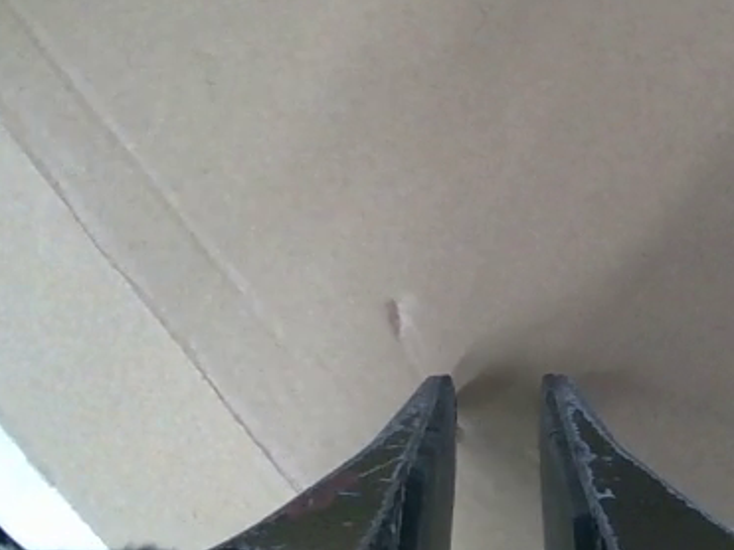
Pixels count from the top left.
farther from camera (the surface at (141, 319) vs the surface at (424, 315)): surface at (141, 319)
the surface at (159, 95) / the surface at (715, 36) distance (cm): 10.2
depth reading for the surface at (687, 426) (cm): 14.2
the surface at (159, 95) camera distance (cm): 16.8
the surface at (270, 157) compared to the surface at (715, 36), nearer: surface at (715, 36)
